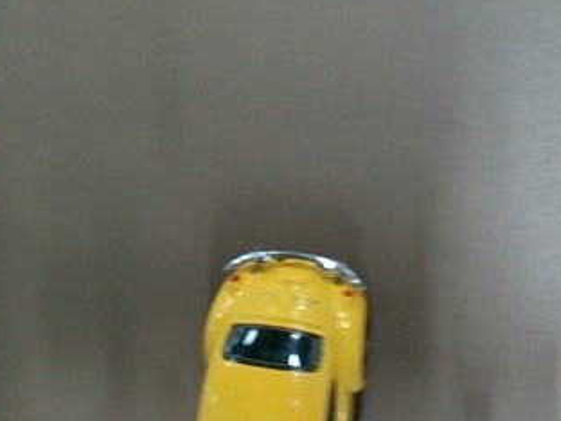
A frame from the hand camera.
- I need to know if the surface at (360, 306) is closer than 100 millimeters to the camera. (yes/no)
- No
- Give the 3D distance separating the surface at (71, 135) and the surface at (284, 299).
- 86 millimeters
- Judging from the image, how far is the surface at (522, 134) from the surface at (178, 112)?
- 101 millimeters
- Which is nearer in depth, the surface at (522, 134) or the surface at (71, 135)?
- The surface at (522, 134)
- Depth to the surface at (241, 89), please.
- 213 millimeters
